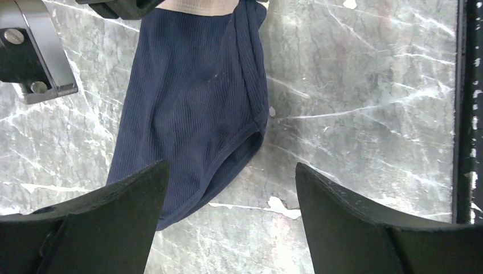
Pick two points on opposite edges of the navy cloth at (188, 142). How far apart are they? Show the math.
True size ≈ 19.5 cm
Opposite edges: (171, 224), (216, 17)
Size in pixels = √((216 - 171)² + (224 - 17)²) = 212 px
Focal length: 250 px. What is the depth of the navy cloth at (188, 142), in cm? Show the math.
Distance = focal length · true size / size in pixels = 250 · 19.5 / 212 = 23.0 cm
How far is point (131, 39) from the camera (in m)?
0.252
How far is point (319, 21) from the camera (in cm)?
20.3
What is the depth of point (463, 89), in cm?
17.6
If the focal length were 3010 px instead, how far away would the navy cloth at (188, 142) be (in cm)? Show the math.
Distance = focal length · true size / size in pixels = 3010 · 19.5 / 212 = 276.9 cm
